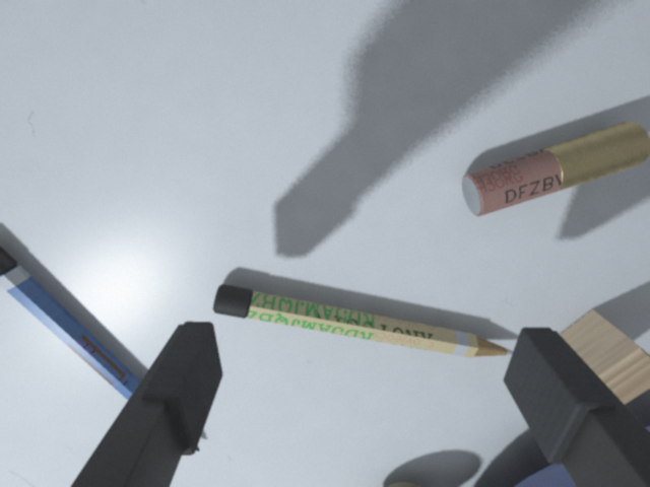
the block @ 610,355 camera distance = 12.5 centimeters
camera distance pixel 468,469 minus pixel 9,90 = 9.2 centimeters
distance camera to pixel 590,168 = 9.8 centimeters
pixel 61,464 distance from viewpoint = 16.3 centimeters
the pencil @ 350,323 distance to camera = 12.4 centimeters
